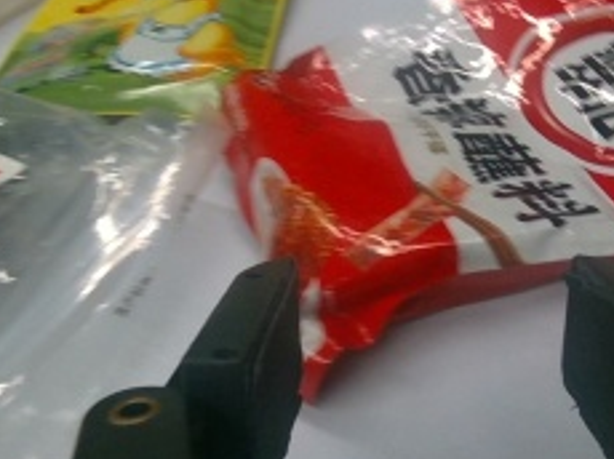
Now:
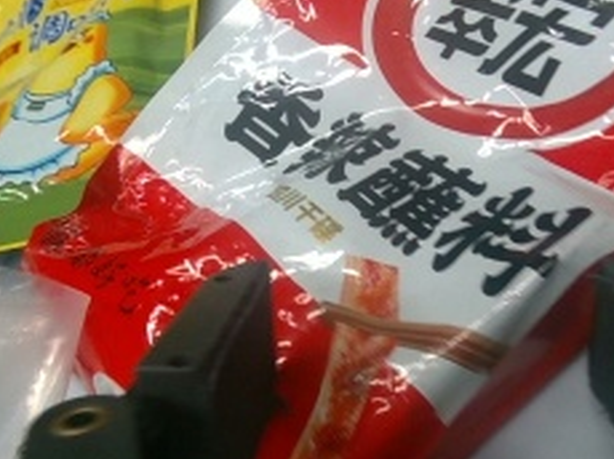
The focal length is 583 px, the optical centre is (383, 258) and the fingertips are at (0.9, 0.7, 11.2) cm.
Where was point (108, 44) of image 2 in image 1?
[219, 3]
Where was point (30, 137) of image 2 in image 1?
[153, 48]
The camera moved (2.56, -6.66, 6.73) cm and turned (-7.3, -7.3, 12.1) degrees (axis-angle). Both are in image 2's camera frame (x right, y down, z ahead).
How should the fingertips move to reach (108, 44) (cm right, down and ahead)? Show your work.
Match in image 1: (219, 3)
Lens distortion: small
Without the rotation = (219, 3) rotated by (7.3, 7.3, -12.1) degrees = (230, -45)
Parallax in x = 230 - 108 = 122 px
Pixels from centre = 230 - 383 = -153 px
Depth = (focal length * move right - pixels from centre * move ahead) / parallax = (583 * 2.56 - (-153) * 6.73) / 122 = (1492.48 - (-1029.69)) / 122 = 2522.17 / 122 = 20.7 cm
Right of the camera ≈ -9.9 cm
Down from the camera ≈ -7.7 cm
Offset = (right, down, depth) - fingertips = (-9.9, -7.7, 20.7) - (0.9, 0.7, 11.2) = (-10.8, -8.4, 9.5) cm
Between the fingers? no
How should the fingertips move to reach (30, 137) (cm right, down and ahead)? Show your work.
Match in image 1: (153, 48)
Lens distortion: small
Without the rotation = (153, 48) rotated by (7.3, 7.3, -12.1) degrees = (180, 19)
Parallax in x = 180 - 30 = 150 px
Pixels from centre = 180 - 383 = -203 px
Depth = (focal length * move right - pixels from centre * move ahead) / parallax = (583 * 2.56 - (-203) * 6.73) / 150 = (1492.48 - (-1366.19)) / 150 = 2858.67 / 150 = 19.1 cm
Right of the camera = (x - centre x) * depth / focal length = (30 - 383) * 19.1 / 583 = -11.6 cm
Down from the camera = (y - centre y) * depth / focal length = (137 - 258) * 19.1 / 583 = -4.0 cm
Offset = (right, down, depth) - fingertips = (-11.6, -4.0, 19.1) - (0.9, 0.7, 11.2) = (-12.5, -4.7, 7.9) cm
Between the fingers? no
